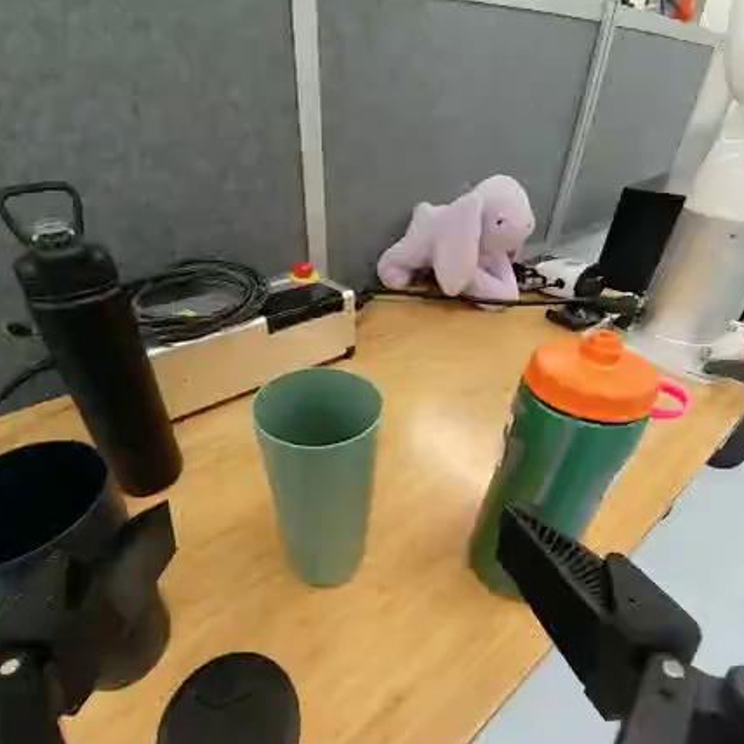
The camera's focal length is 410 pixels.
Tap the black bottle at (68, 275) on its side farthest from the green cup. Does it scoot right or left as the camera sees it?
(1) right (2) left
(1) right
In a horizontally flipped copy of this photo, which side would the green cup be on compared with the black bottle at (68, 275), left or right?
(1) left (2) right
(1) left
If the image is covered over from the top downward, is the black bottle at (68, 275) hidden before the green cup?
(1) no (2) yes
(2) yes
